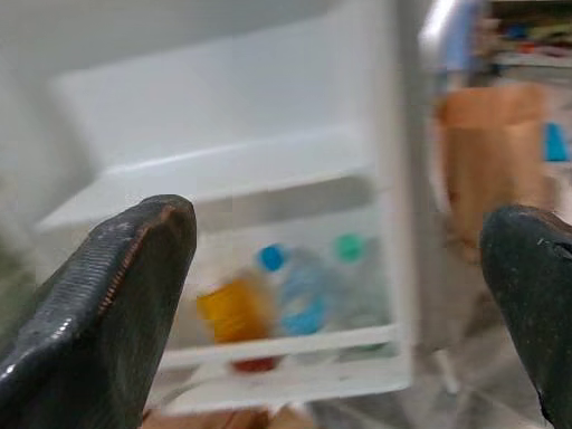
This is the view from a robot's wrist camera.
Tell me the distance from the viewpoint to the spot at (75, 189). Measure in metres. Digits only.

0.468

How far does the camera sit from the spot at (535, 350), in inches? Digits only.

3.1

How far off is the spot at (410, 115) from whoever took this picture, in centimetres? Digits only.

40.7

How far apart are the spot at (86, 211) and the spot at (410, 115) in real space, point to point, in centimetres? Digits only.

32.6

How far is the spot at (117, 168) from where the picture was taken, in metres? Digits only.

0.463

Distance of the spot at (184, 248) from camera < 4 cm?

No

